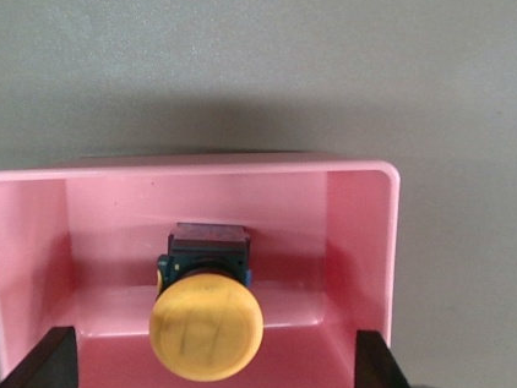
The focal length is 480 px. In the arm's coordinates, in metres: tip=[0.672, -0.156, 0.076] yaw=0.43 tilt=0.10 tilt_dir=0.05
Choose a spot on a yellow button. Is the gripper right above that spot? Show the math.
Yellow button: pixel (206, 331)
Spot straight below the gripper: (220, 341)
Error right in the image ≈ -0.004 m
Error up in the image ≈ 0.005 m
Image right, in the arm's axes = (cos(yaw), sin(yaw)) = (cos(0.43), sin(0.43)) = (0.909, 0.417)
Image up, in the arm's axes = (-sin(yaw), cos(yaw)) = (-0.417, 0.909)
Move = error right · image right + error up · image up = -0.004 · (0.909, 0.417) + 0.005 · (-0.417, 0.909) = (-0.006, 0.003) m
New position = tip + move = (0.672, -0.156) + (-0.006, 0.003) = (0.666, -0.153) m
Distance to move = √((-0.006)² + 0.003²) = 0.007 m
Lined up (within 0.02 m)? 0.007 < 0.02, so yes
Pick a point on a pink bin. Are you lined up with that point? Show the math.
Pink bin: pixel (22, 255)
Spot straight below the gripper: (220, 341)
Error right in the image ≈ -0.073 m
Error up in the image ≈ 0.025 m
Image right, in the arm's axes = (cos(yaw), sin(yaw)) = (cos(0.43), sin(0.43)) = (0.909, 0.417)
Image up, in the arm's axes = (-sin(yaw), cos(yaw)) = (-0.417, 0.909)
Move = error right · image right + error up · image up = -0.073 · (0.909, 0.417) + 0.025 · (-0.417, 0.909) = (-0.077, -0.008) m
New position = tip + move = (0.672, -0.156) + (-0.077, -0.008) = (0.595, -0.164) m
Distance to move = √((-0.077)² + (-0.008)²) = 0.077 m
Lined up (within 0.02 m)? 0.077 ≥ 0.02, so no
